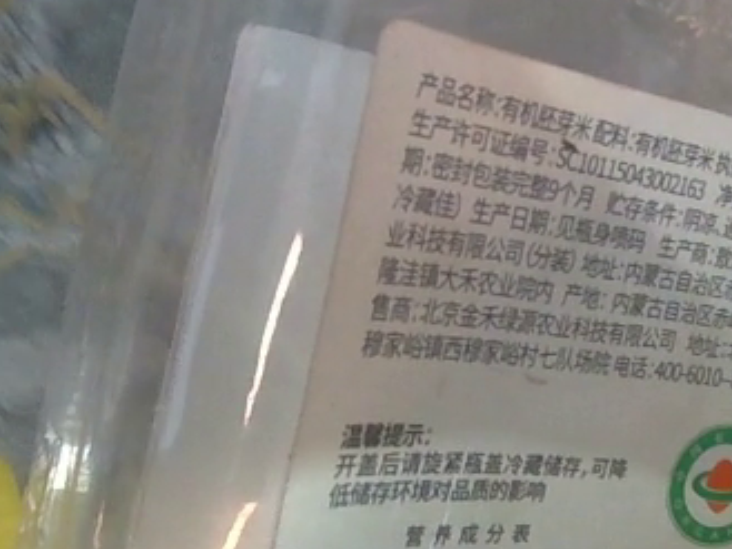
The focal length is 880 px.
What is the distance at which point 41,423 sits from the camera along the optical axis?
0.142m

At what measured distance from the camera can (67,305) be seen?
0.456ft

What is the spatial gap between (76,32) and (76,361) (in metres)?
0.051

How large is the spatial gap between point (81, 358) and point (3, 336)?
0.040ft

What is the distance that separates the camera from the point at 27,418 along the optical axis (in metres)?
0.142

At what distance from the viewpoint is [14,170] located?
13.6 centimetres

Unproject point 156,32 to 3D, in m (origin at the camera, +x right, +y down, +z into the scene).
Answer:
(-0.032, -0.037, 0.133)

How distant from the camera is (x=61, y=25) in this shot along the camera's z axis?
13.3 cm

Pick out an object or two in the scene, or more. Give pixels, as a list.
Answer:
- clear plastic bottle (548,90)

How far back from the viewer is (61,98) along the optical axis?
134mm

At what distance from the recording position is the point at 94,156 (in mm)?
136

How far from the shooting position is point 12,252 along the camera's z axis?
0.452 feet

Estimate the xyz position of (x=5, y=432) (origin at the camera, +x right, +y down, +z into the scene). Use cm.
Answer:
(-5.6, 2.4, 14.2)
